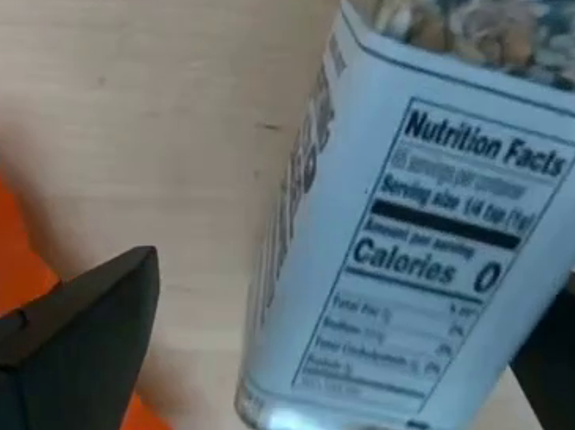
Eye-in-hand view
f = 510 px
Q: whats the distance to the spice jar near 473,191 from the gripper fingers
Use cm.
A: 4.7
